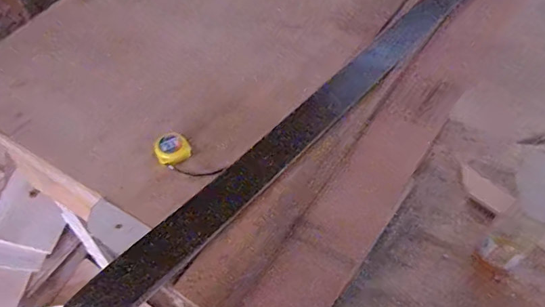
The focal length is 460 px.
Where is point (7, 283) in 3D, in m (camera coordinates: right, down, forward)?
(-0.861, 0.422, 1.415)

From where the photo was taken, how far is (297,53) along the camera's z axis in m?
1.10

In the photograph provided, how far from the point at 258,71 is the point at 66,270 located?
948mm

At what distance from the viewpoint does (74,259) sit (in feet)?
4.83

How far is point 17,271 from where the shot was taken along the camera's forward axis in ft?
4.69

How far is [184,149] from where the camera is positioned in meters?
0.92

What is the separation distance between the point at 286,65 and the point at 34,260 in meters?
1.05

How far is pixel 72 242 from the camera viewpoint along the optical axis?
1479 millimetres

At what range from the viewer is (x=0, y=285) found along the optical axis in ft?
4.62

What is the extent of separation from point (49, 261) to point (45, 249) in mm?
44

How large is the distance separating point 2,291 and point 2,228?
214 mm

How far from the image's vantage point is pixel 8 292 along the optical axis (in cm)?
141.1

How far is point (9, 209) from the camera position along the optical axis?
1.51 metres

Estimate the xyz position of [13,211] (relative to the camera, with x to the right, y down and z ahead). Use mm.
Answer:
(-894, 198, 1511)

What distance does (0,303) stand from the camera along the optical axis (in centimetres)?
139.3

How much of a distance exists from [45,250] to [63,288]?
0.14 m

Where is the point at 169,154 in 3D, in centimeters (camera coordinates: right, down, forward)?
(-20.9, 0.3, 91.0)

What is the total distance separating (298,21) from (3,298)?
1.25 m
